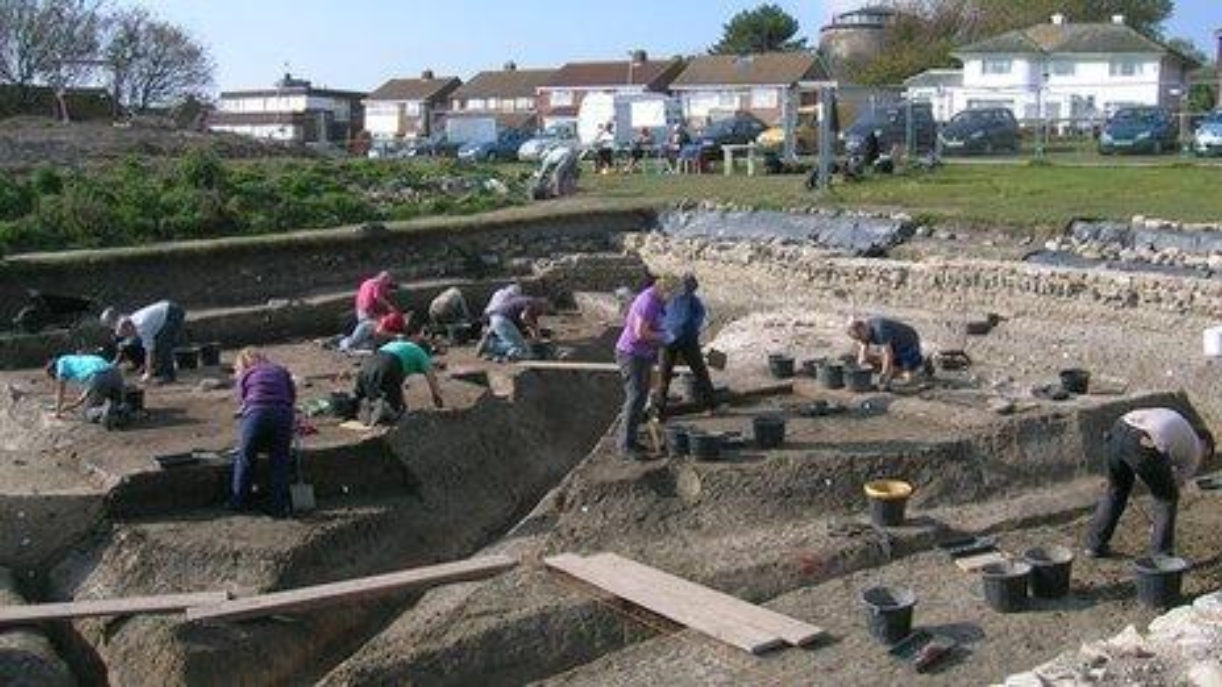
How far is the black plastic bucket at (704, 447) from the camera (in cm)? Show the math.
Edges: (688, 444), (724, 444)
Real size ≈ 32.0 cm
Apparent size = 724 - 688 = 36 px
Focal length ≈ 1500 px
Distance = focal length · real size / apparent size = 1500 · 32.0 / 36 = 1333.3 cm
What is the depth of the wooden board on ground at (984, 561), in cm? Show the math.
Edges: (957, 567), (1010, 556)
Real size ≈ 39.2 cm
Apparent size = √((1010 - 957)² + (567 - 556)²) = 54 px
Distance = focal length · real size / apparent size = 1500 · 39.2 / 54 = 1088.9 cm
